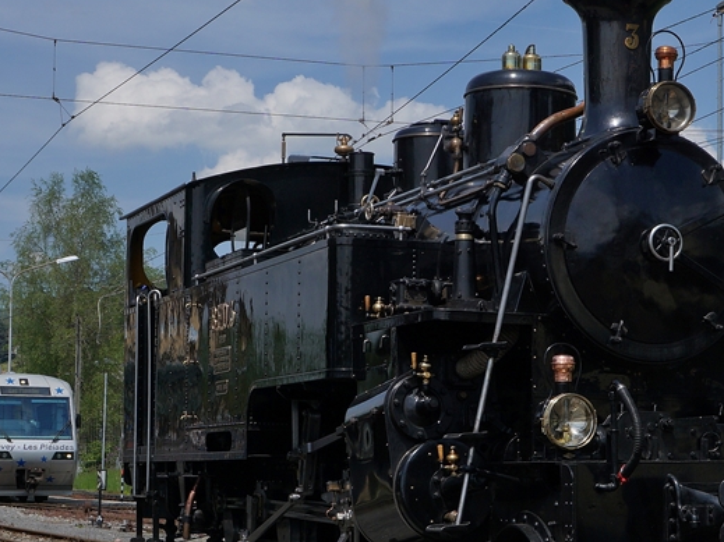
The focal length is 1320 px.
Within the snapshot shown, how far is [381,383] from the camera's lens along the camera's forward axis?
8.48 m

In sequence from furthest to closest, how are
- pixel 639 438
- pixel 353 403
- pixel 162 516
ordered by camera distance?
pixel 162 516 > pixel 353 403 > pixel 639 438

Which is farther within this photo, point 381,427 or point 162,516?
point 162,516

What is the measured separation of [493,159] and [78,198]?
45331 millimetres

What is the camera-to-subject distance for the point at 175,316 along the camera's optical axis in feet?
40.7

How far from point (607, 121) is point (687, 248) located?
0.97m

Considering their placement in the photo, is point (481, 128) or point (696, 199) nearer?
point (696, 199)

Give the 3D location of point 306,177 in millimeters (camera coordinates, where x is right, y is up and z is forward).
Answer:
(-483, 820, 11785)

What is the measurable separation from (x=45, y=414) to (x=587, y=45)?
73.0 feet

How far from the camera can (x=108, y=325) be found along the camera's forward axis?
179 ft

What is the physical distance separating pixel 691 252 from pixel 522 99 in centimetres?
201

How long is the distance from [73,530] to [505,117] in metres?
12.9

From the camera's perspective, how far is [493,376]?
8139mm

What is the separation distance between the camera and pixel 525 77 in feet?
32.0

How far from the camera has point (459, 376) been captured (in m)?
8.20

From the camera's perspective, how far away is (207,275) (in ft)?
38.1

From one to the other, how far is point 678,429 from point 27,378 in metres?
22.9

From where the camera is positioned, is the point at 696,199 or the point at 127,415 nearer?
the point at 696,199

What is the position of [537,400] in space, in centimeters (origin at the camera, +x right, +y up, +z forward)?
(108, -79, 799)

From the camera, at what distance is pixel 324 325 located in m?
9.20

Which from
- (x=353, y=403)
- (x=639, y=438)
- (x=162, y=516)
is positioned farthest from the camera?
(x=162, y=516)

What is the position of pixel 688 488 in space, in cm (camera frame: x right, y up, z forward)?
(193, -128, 760)

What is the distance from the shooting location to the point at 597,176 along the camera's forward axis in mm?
8096
